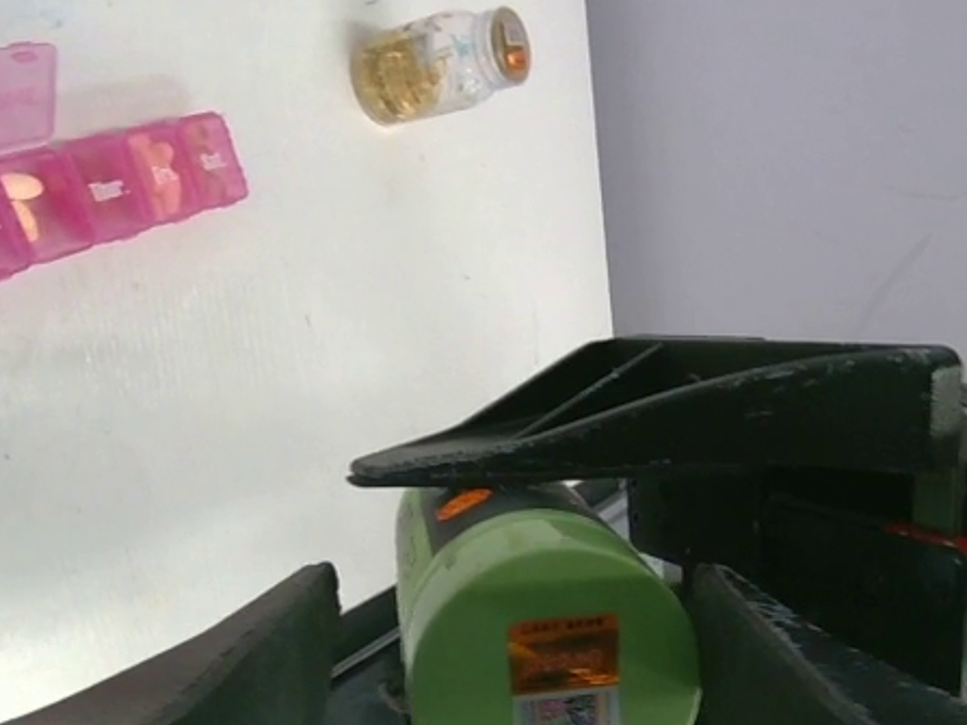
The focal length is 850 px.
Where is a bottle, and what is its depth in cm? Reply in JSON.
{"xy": [438, 63], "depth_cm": 45.7}
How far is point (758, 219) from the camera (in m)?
0.738
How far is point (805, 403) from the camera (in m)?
0.159
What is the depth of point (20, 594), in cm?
33.8
